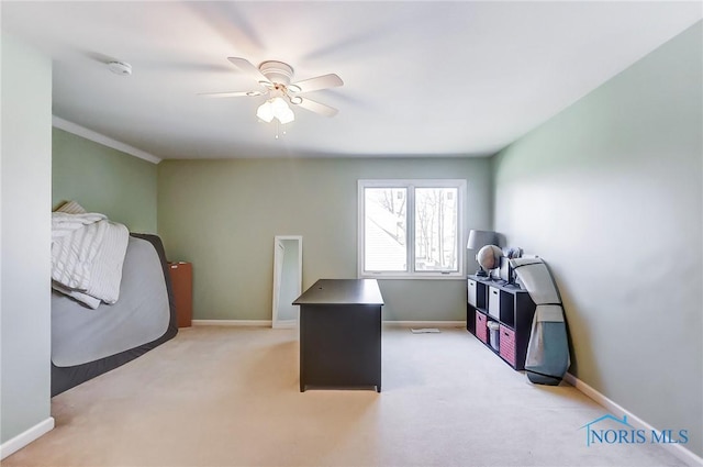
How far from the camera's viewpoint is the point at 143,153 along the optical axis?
14.3 feet

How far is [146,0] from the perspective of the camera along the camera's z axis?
5.04 feet

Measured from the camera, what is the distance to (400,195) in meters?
4.72

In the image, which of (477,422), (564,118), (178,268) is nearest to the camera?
(477,422)

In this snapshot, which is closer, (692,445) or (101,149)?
(692,445)

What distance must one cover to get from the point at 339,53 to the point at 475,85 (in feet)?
3.60

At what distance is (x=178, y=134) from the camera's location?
3.57 meters

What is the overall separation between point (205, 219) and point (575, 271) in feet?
15.1

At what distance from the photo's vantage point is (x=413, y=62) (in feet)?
6.79

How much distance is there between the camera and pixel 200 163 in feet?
15.5

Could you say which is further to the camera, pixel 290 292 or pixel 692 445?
pixel 290 292

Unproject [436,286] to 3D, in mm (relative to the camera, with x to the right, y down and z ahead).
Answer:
(1250, 774, 4605)

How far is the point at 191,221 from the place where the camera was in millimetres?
4711

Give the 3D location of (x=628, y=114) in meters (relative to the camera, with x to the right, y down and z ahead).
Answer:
(1.91, -0.82, 2.16)

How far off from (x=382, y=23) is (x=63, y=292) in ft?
11.2

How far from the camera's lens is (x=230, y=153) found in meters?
4.39

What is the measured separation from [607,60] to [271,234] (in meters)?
4.07

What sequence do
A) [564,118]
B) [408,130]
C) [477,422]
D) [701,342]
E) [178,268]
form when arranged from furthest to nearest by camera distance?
[178,268]
[408,130]
[564,118]
[477,422]
[701,342]

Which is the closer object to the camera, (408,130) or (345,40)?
(345,40)

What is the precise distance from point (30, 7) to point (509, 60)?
8.90ft

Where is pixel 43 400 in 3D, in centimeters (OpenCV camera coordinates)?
(-198, 107, 202)

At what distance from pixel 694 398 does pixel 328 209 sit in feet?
12.8

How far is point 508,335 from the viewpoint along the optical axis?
320 cm
